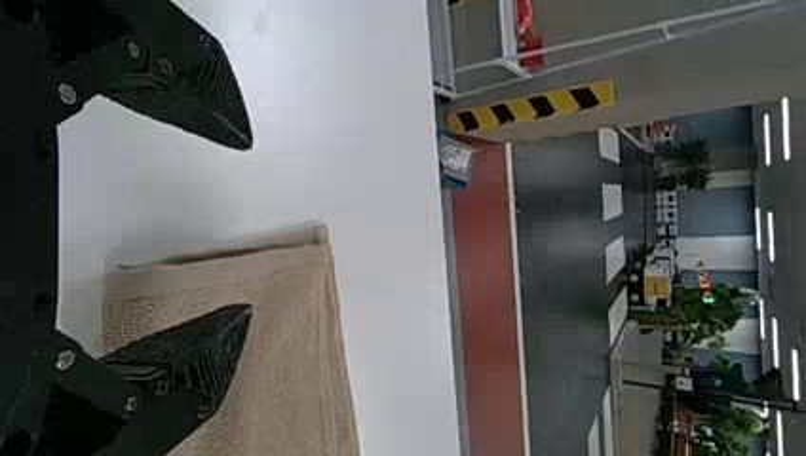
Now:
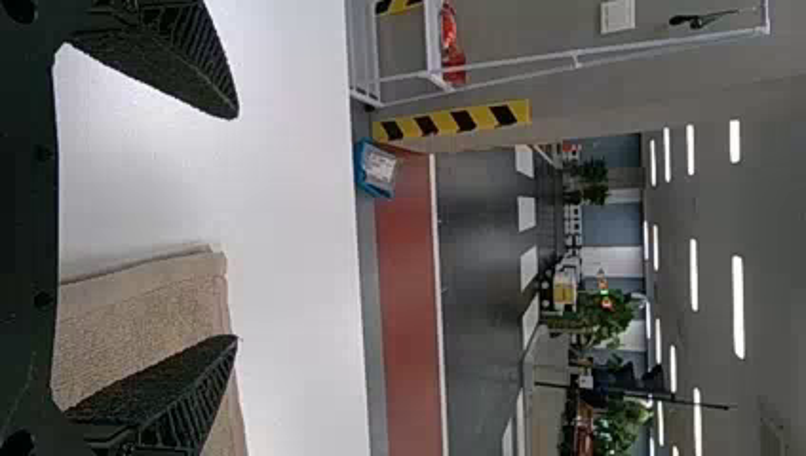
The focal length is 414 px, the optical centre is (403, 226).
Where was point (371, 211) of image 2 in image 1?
[448, 203]
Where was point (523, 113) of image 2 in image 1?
[607, 94]
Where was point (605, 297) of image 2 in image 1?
[706, 291]
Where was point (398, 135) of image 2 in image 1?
[474, 126]
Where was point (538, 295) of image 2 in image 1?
[626, 288]
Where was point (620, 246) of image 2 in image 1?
[725, 235]
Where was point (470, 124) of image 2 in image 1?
[548, 109]
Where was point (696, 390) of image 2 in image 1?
out of view
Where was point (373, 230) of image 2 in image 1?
[450, 221]
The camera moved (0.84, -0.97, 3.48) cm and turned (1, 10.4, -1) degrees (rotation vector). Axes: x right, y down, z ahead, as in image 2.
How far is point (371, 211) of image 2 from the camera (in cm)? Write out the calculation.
Same point in image 1: (448, 203)
Lens distortion: small
Without the rotation = (448, 203) rotated by (-1, -10.4, 1) degrees = (373, 210)
Parallax in x = 373 - 371 = 2 px, too small to triangulate
Estimated depth ≈ 220.2 cm
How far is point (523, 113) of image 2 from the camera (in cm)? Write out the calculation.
Same point in image 1: (607, 94)
Lens distortion: small
Without the rotation = (607, 94) rotated by (-1, -10.4, 1) degrees = (522, 113)
Parallax in x = 522 - 523 = -1 px, too small to triangulate
Estimated depth ≈ 182.5 cm
